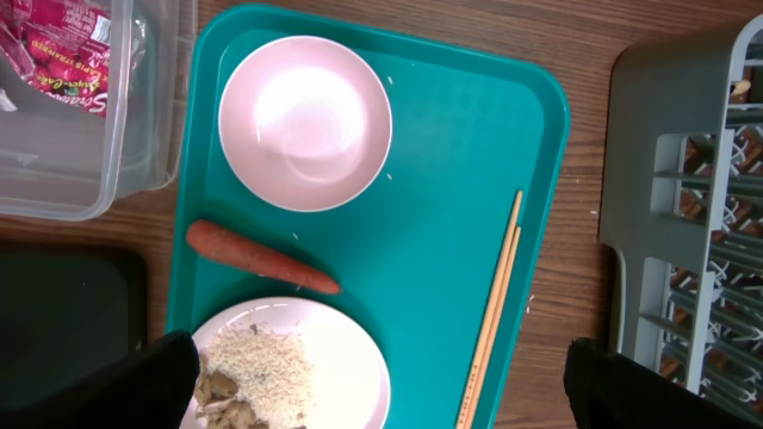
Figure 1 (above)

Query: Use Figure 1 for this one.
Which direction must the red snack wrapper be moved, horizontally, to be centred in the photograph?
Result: right
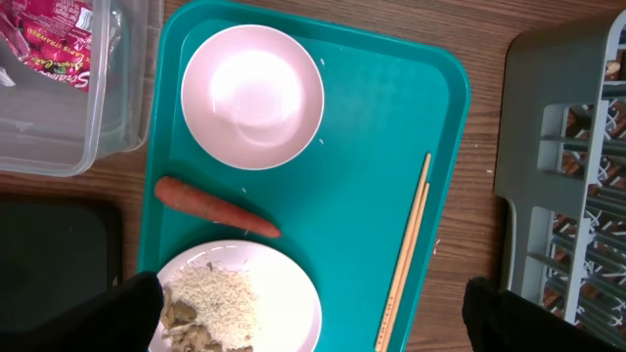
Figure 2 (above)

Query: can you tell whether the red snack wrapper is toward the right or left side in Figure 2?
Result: left
